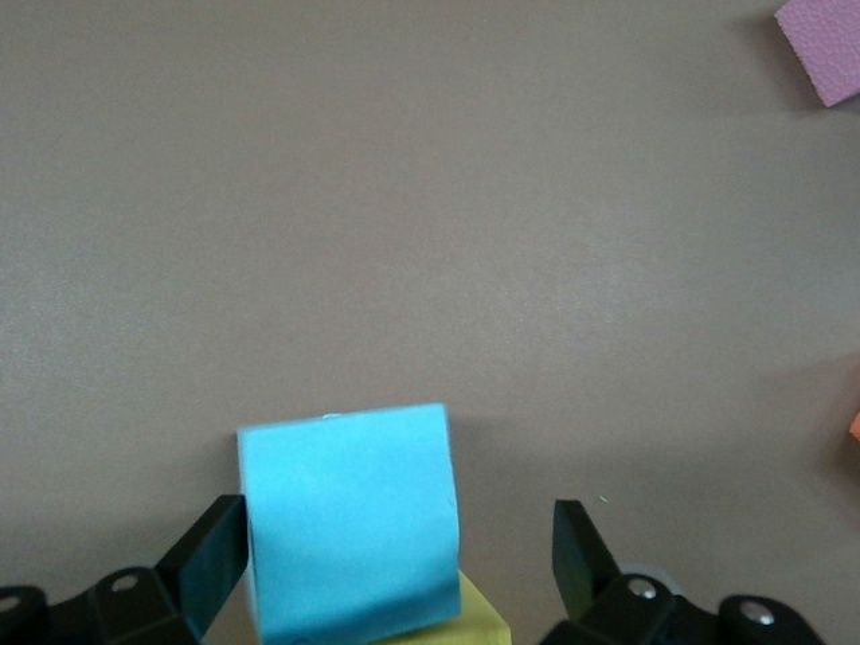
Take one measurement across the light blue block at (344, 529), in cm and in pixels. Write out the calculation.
Real size: about 5.7 cm
Edges: (250, 540), (457, 517)
Apparent size = sqrt((457 - 250)^2 + (540 - 517)^2) = 208 px
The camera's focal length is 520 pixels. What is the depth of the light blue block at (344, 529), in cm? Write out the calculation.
Distance = focal length * real size / apparent size = 520 * 5.7 / 208 = 14.2 cm
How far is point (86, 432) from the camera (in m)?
0.19
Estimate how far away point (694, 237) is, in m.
0.25
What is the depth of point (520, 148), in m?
0.24
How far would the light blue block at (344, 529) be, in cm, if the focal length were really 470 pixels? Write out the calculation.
Distance = focal length * real size / apparent size = 470 * 5.7 / 208 = 12.9 cm
